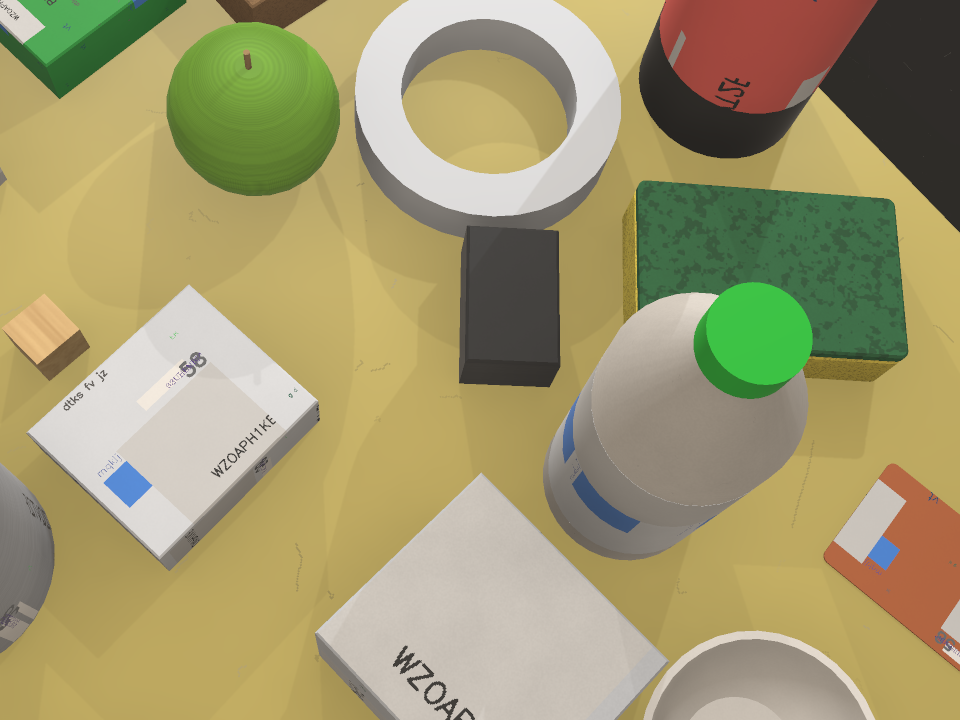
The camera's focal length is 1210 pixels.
depth of the box at (486, 627)
Reply in plain English.

About 0.39 m from the camera.

Calculate the distance from the box at (486, 627) to the block at (46, 337). Reply in plain English.

Straight line: 0.21 m.

Could you figure out which of the surface at (799, 379) and the surface at (105, 49) is farther away? Reply in plain English.

I think the surface at (105, 49).

Tell me how far into the scene the block at (46, 337) sits, measured from the camera. Reply in plain English.

It's 0.47 m away.

Camera-to-surface at (564, 701) range? Reply in plain English.

The camera is 0.39 m from the surface at (564, 701).

How far away does the surface at (685, 429) sit from the point where this was shot? Reply in plain English.

0.36 m from the camera.

